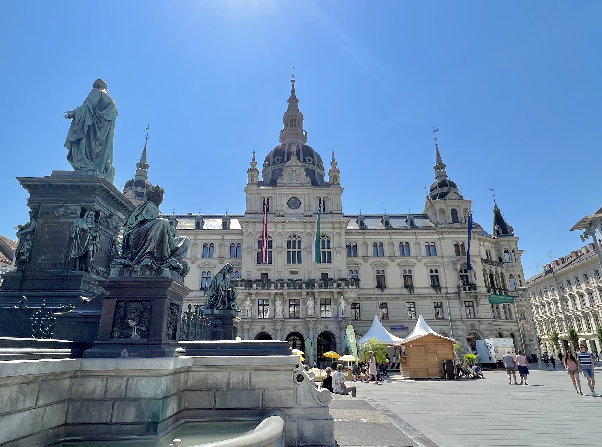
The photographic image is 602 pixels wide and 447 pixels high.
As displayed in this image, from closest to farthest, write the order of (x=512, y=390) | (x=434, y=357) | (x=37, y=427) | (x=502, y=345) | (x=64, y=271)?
(x=37, y=427)
(x=64, y=271)
(x=512, y=390)
(x=434, y=357)
(x=502, y=345)

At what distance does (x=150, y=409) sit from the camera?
4121 millimetres

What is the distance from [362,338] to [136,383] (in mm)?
26323

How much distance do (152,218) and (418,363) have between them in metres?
22.3

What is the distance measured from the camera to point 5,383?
10.4 ft

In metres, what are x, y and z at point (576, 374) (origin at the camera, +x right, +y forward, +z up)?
(9.78, 12.13, -5.36)

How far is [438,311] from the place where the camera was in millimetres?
40938

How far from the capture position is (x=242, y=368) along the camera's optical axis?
500cm

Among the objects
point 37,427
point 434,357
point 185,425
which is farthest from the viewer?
point 434,357

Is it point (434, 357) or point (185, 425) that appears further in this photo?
point (434, 357)

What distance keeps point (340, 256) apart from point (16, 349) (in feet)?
121

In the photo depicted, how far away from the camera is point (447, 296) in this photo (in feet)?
135

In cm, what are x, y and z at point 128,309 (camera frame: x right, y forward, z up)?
(-242, 478, -120)

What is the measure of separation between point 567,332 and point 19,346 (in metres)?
66.5

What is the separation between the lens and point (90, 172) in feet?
26.6

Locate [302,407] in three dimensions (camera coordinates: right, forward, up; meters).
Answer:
(0.03, 5.03, -2.71)

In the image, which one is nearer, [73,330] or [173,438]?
[173,438]

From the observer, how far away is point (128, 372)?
4.17m

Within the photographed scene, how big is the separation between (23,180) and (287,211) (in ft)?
111

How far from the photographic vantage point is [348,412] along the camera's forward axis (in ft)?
27.1

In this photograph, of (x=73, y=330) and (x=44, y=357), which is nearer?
(x=44, y=357)

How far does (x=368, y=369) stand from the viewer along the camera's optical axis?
23.0 meters

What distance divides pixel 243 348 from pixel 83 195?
5483mm
